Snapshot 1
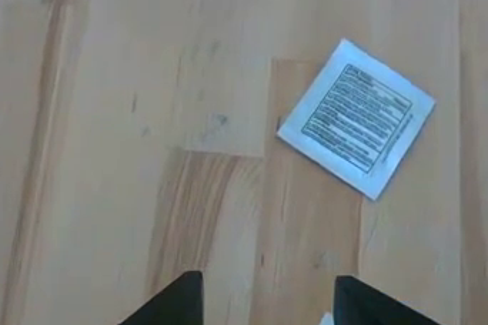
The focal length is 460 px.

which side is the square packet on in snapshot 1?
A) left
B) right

B

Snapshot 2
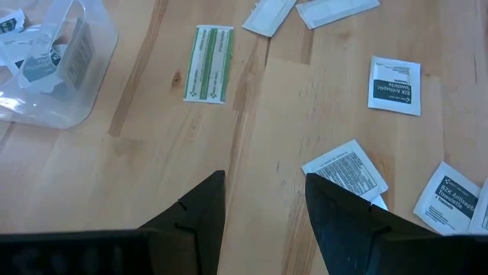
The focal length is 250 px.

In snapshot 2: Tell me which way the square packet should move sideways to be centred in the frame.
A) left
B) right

A

